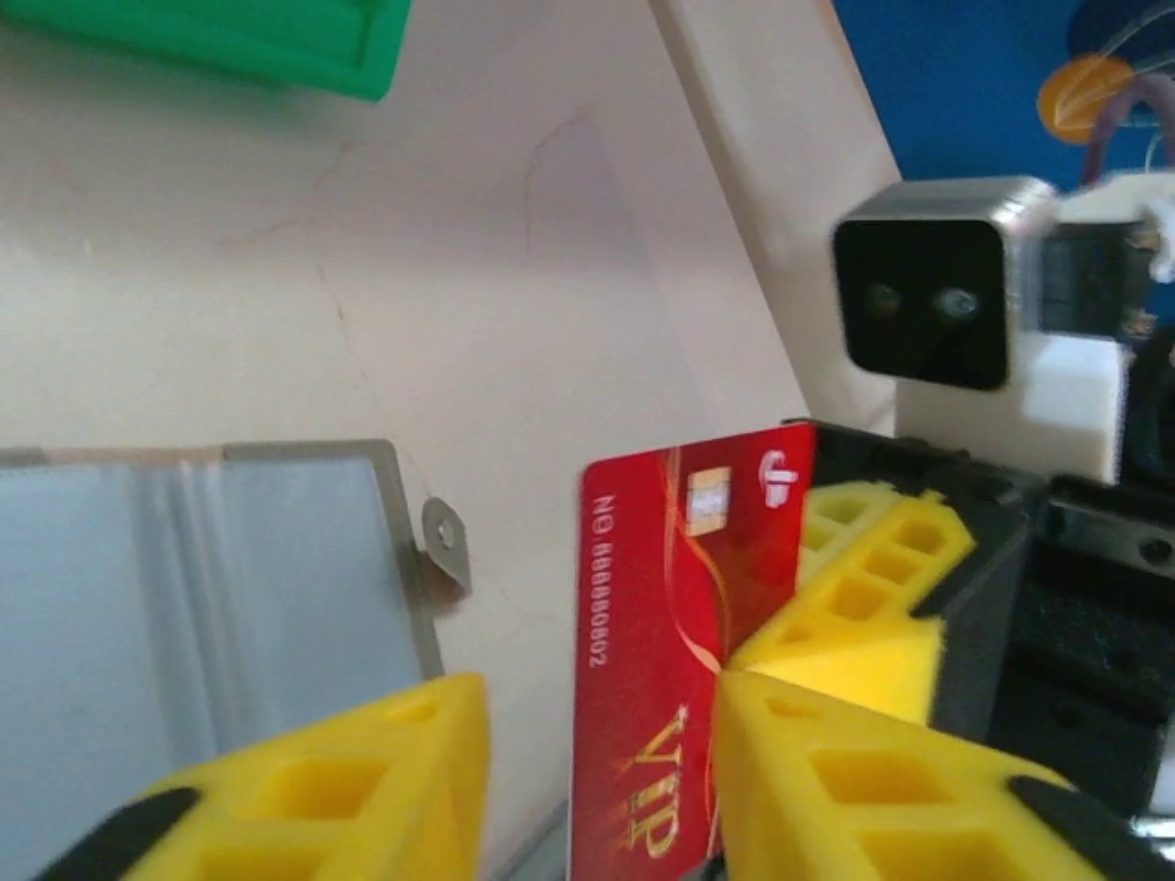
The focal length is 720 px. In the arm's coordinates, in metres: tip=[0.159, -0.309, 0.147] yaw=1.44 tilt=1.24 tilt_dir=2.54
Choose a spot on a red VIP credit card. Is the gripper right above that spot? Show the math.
Red VIP credit card: pixel (671, 643)
Where the gripper would land: (144, 784)
Error right in the image ≈ 0.023 m
Error up in the image ≈ 0.014 m
Image right, in the arm's axes = (cos(yaw), sin(yaw)) = (cos(1.44), sin(1.44)) = (0.130, 0.991)
Image up, in the arm's axes = (-sin(yaw), cos(yaw)) = (-0.991, 0.130)
Move = error right * image right + error up * image up = 0.023 * (0.130, 0.991) + 0.014 * (-0.991, 0.130) = (-0.011, 0.025) m
New position = tip + move = (0.159, -0.309) + (-0.011, 0.025) = (0.148, -0.284) m
Length of the move = sqrt((-0.011)^2 + 0.025^2) = 0.027 m
Lined up (within 0.02 m)? 0.027 >= 0.02, so no
